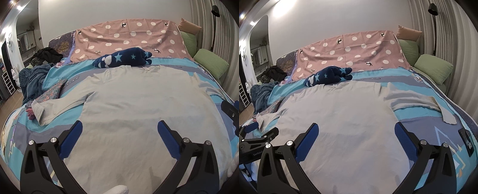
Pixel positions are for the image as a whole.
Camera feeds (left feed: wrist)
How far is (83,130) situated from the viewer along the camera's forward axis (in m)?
0.20

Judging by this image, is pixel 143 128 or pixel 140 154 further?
pixel 143 128

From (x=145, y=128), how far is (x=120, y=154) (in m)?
0.08

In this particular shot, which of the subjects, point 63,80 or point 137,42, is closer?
point 63,80

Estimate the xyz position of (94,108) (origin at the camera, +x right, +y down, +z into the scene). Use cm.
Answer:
(-7.0, 3.9, 24.9)

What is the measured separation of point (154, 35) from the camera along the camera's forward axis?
89.7cm

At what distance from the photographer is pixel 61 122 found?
23.4cm

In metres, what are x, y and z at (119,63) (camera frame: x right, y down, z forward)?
(0.005, -0.170, 0.492)

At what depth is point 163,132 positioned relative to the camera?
3.63 inches

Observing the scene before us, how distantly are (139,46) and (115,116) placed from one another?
0.85 metres

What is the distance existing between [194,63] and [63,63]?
1315 millimetres

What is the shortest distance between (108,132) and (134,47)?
34.49 inches

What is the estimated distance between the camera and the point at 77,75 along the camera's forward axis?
21.91 inches

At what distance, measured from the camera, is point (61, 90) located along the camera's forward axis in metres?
0.49

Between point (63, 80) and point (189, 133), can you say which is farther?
point (63, 80)

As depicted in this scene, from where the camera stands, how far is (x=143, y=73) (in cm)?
37.6

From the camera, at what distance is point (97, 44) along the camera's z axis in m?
0.93
